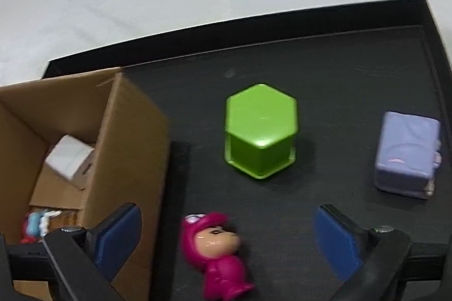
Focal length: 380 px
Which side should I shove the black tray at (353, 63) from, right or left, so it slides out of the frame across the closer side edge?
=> Left
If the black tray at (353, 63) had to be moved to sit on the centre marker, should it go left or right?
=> Left
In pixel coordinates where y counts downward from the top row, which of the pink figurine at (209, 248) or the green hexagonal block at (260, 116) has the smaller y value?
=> The green hexagonal block
